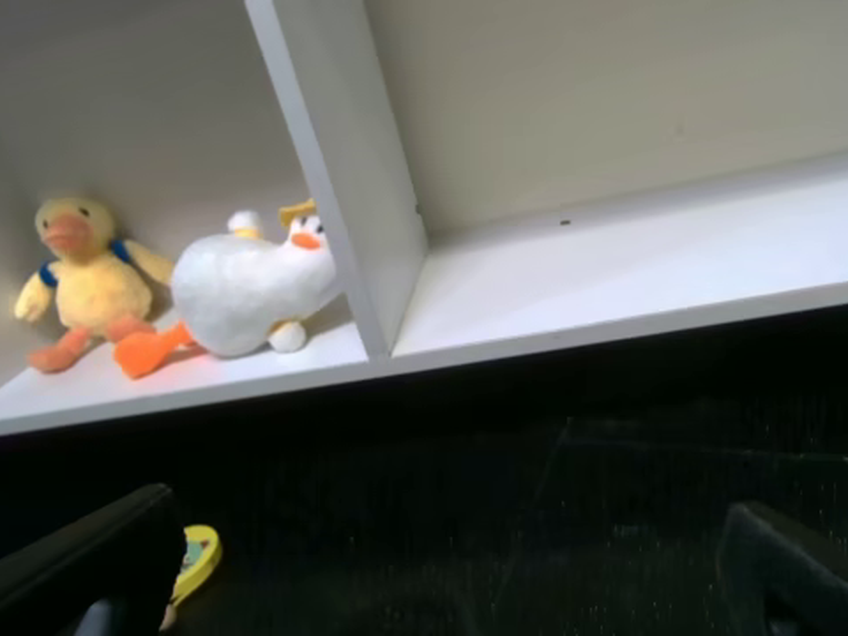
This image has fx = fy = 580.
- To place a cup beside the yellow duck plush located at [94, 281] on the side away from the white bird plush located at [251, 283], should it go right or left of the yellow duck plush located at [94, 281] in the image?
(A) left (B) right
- A
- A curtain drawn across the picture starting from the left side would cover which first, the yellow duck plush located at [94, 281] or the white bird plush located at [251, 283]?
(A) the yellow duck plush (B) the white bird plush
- A
